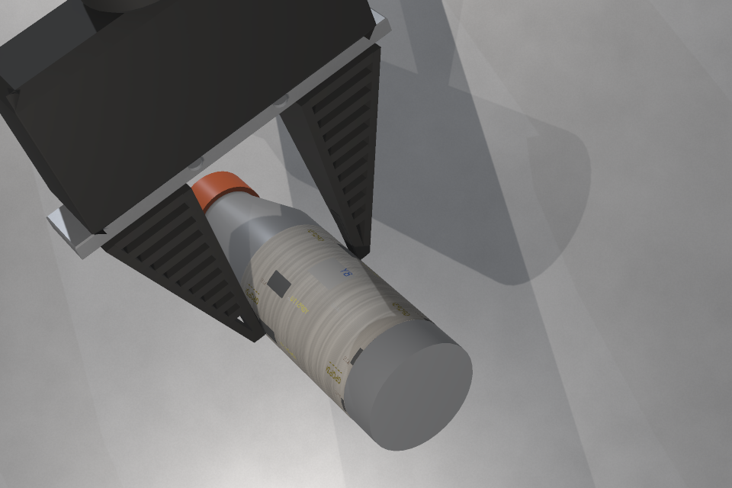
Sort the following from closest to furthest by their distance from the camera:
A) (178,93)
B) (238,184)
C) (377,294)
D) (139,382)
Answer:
(178,93) → (377,294) → (238,184) → (139,382)

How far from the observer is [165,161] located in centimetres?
46.9

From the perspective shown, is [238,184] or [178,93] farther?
[238,184]

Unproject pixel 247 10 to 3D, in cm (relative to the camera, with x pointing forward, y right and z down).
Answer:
(45.9, -3.5, -7.0)

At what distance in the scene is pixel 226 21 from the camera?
457 millimetres

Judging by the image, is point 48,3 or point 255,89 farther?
point 48,3

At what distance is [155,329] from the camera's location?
77.2cm

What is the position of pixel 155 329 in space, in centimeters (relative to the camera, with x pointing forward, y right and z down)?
(77.2, -10.6, 4.3)

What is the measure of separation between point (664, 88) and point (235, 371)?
0.857ft

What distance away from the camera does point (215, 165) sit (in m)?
0.784

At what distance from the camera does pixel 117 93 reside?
44.6cm

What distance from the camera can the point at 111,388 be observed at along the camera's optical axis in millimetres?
768

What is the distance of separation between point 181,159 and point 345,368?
9.1 cm

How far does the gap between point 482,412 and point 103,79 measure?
0.374 metres

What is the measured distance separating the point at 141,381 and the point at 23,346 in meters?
0.062

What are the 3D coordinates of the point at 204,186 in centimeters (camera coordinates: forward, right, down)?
(59.0, -6.2, -2.2)

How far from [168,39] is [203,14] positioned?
13mm

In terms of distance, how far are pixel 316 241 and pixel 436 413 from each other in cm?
7.7

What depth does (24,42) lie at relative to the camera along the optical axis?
44.4 centimetres

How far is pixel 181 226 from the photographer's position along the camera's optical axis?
0.494 m

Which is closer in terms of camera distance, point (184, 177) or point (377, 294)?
point (184, 177)

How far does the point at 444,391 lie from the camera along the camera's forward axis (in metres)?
0.519

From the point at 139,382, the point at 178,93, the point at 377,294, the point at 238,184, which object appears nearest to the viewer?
the point at 178,93
